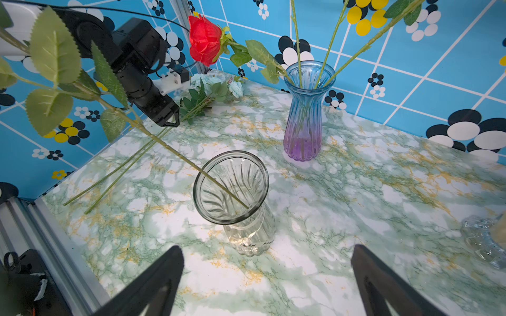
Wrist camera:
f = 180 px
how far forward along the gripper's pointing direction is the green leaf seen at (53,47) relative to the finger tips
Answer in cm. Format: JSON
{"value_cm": 9.3}

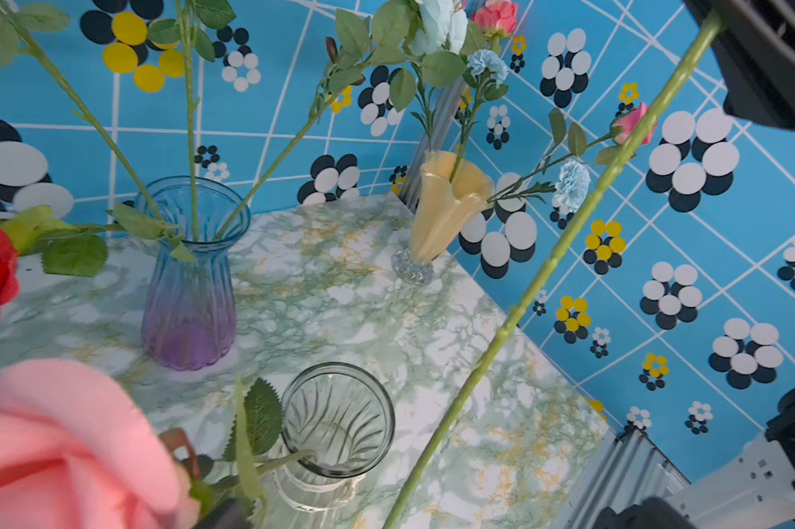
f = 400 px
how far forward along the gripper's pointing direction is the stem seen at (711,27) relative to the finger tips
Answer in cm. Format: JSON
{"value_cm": 7.8}

